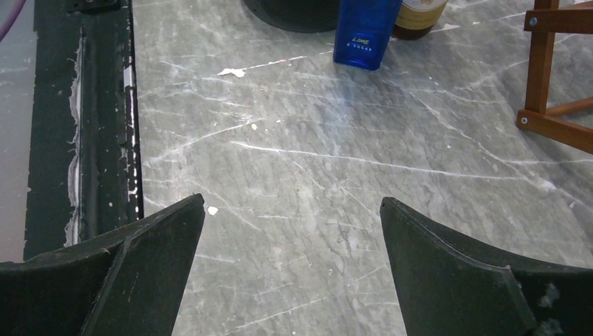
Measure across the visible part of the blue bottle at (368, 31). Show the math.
Real size ~ 5.8 cm
Edge pixels: (337, 27), (390, 35)
Size in the image = sqrt((390 - 337)**2 + (35 - 27)**2) = 54 px
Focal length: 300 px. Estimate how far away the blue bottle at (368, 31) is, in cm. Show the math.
Depth = focal length * real size / size in the image = 300 * 5.8 / 54 = 32.2 cm
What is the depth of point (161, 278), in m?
0.107
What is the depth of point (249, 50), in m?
0.396
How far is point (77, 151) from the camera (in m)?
0.343
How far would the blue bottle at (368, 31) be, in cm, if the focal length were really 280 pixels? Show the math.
Depth = focal length * real size / size in the image = 280 * 5.8 / 54 = 30.1 cm
